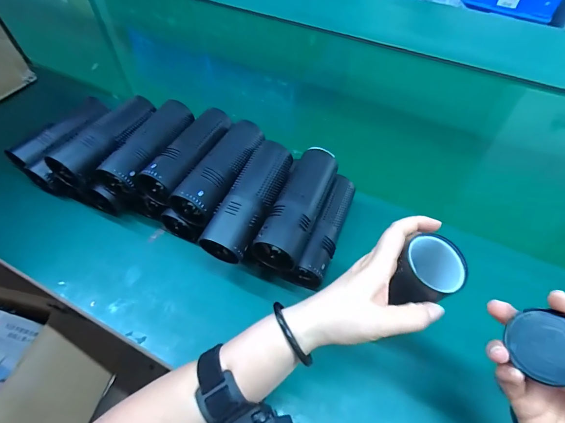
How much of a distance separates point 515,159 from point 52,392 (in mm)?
2243

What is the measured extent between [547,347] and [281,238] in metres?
0.246

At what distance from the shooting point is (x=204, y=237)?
1.241ft

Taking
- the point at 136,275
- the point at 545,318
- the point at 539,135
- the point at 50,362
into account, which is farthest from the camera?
the point at 539,135

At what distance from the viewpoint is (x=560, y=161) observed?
5.531 ft

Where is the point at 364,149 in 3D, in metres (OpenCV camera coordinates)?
(0.627, -0.478, 2.489)

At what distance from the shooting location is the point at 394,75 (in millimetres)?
2217

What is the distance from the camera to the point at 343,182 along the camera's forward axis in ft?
1.564

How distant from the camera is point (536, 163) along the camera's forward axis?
5.764 ft

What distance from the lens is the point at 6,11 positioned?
684mm

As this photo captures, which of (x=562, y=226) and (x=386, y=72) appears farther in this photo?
(x=386, y=72)

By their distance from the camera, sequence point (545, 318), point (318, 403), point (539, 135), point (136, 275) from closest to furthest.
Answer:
point (545, 318), point (318, 403), point (136, 275), point (539, 135)

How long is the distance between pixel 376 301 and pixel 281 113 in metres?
2.292

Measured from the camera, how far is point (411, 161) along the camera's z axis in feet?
7.864

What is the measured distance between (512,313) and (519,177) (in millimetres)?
2001

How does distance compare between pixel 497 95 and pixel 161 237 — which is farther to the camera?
pixel 497 95

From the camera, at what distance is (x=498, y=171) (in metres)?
1.921

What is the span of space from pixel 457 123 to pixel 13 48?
7.058ft

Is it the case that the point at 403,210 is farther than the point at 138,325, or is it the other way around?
the point at 403,210

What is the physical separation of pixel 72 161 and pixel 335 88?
7.048ft

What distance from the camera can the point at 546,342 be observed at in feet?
0.738

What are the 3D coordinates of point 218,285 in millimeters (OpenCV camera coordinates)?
(-82, 97, 436)

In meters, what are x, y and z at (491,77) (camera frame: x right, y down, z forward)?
(1.180, -0.759, 1.806)
